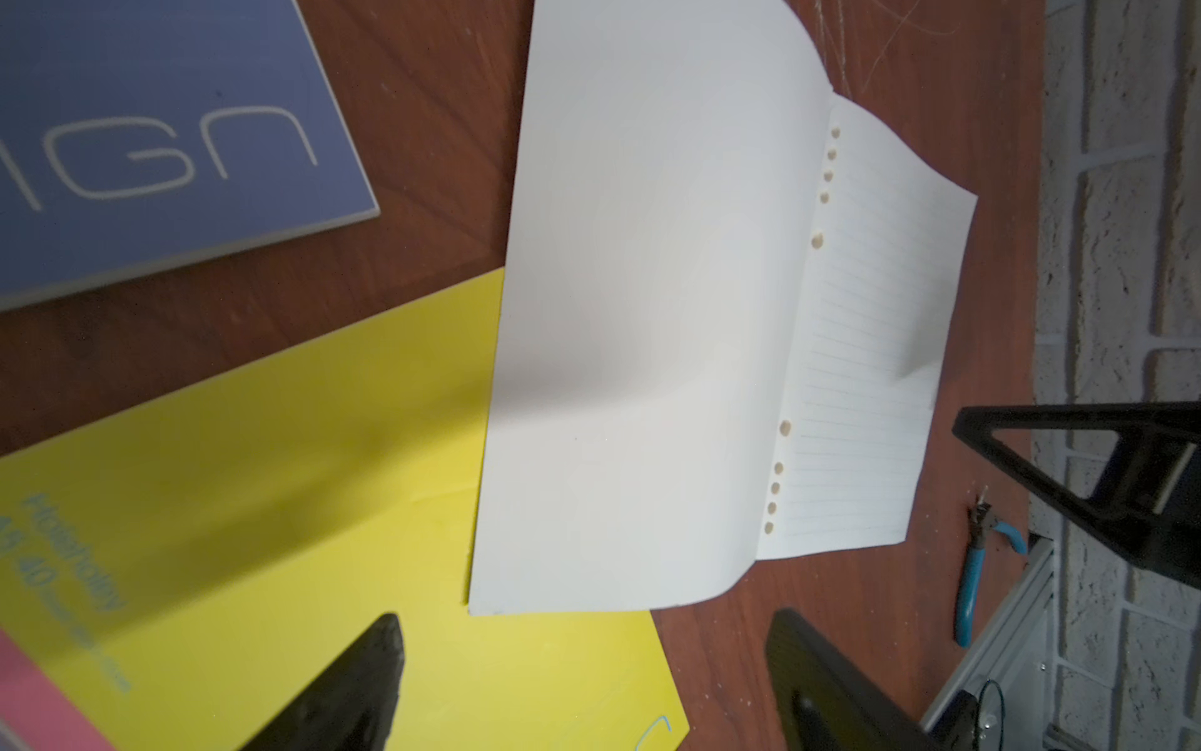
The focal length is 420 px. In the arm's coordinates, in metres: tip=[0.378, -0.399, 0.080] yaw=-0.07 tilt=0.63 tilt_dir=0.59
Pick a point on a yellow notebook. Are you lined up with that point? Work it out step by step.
Yellow notebook: pixel (219, 527)
Where the gripper would land if lowered straight down: (510, 524)
Offset right in the image ≈ -0.076 m
Offset up in the image ≈ 0.016 m
Image right, in the arm's axes = (cos(yaw), sin(yaw)) = (cos(-0.07), sin(-0.07)) = (0.998, -0.070)
Image up, in the arm's axes = (-sin(yaw), cos(yaw)) = (0.070, 0.998)
Move = offset right * image right + offset up * image up = -0.076 * (0.998, -0.070) + 0.016 * (0.070, 0.998) = (-0.075, 0.021) m
New position = tip + move = (0.378, -0.399) + (-0.075, 0.021) = (0.303, -0.378) m
Length of the move = sqrt((-0.075)^2 + 0.021^2) = 0.078 m
Lined up (within 0.02 m)? 0.078 >= 0.02, so no
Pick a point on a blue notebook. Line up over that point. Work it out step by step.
Blue notebook: pixel (177, 149)
Where the gripper would land if lowered straight down: (510, 524)
Offset right in the image ≈ -0.076 m
Offset up in the image ≈ 0.099 m
Image right, in the arm's axes = (cos(yaw), sin(yaw)) = (cos(-0.07), sin(-0.07)) = (0.998, -0.070)
Image up, in the arm's axes = (-sin(yaw), cos(yaw)) = (0.070, 0.998)
Move = offset right * image right + offset up * image up = -0.076 * (0.998, -0.070) + 0.099 * (0.070, 0.998) = (-0.069, 0.104) m
New position = tip + move = (0.378, -0.399) + (-0.069, 0.104) = (0.309, -0.295) m
Length of the move = sqrt((-0.069)^2 + 0.104^2) = 0.125 m
Lined up already (within 0.02 m)? 0.125 >= 0.02, so no
